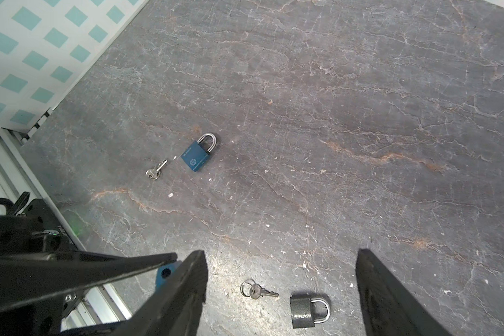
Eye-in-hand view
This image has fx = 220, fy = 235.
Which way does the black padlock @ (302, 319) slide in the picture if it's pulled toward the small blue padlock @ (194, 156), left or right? Left.
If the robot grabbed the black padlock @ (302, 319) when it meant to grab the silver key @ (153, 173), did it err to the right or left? Right.
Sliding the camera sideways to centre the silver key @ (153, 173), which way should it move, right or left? Left.
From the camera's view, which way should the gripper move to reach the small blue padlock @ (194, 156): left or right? Left.
